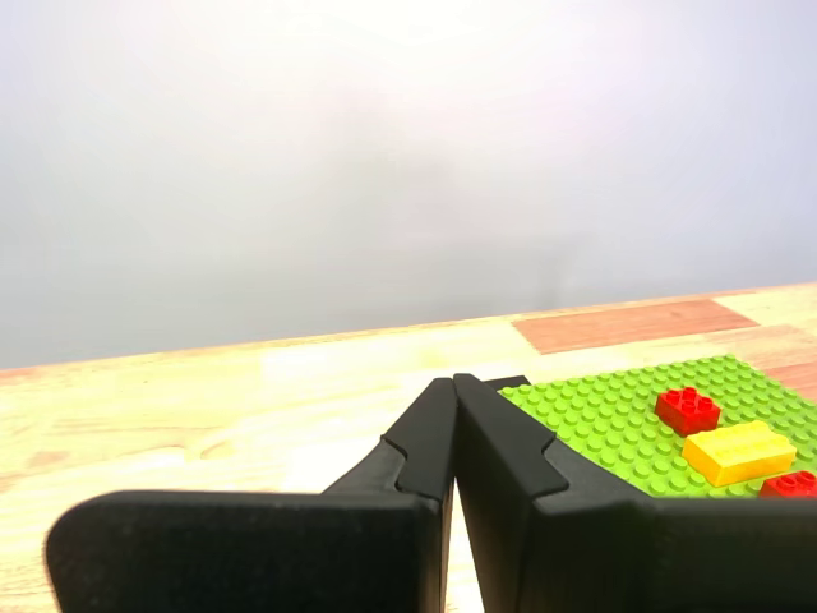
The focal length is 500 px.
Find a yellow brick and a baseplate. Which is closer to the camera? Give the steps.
Yellow brick: pixel (742, 452), depth ≈ 33.6 cm
Baseplate: pixel (603, 414), depth ≈ 40.3 cm
Comparison: 33.6 < 40.3
Closer to the camera: yellow brick
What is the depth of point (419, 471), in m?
0.063
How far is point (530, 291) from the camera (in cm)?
120.8
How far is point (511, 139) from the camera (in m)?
1.047
